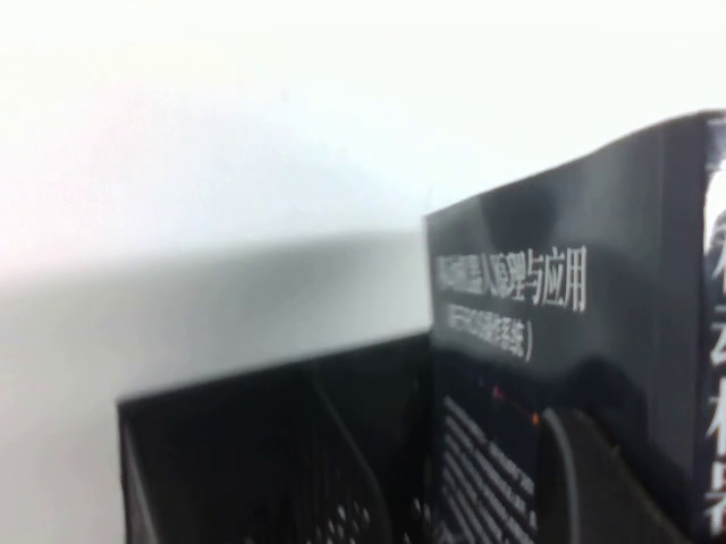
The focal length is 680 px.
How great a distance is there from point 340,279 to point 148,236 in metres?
0.09

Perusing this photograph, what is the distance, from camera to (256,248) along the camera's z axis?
0.31 meters

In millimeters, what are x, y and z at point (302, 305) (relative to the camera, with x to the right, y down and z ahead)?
(-27, 12, 329)

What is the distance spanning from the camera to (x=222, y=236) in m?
0.30

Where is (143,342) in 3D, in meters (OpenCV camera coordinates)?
(-0.095, 0.027, 0.305)

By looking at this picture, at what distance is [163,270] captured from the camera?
29.6 centimetres

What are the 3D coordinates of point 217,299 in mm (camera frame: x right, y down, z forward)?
(-65, 8, 312)

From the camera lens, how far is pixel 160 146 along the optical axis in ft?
0.90

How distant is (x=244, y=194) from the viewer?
0.971 feet

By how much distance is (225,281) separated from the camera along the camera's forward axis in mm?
311

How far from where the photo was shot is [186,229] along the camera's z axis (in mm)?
293

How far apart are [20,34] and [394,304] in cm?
20.0

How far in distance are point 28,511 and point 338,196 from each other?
0.20 m

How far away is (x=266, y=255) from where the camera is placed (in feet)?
1.03

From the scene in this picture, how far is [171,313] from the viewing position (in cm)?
30.6
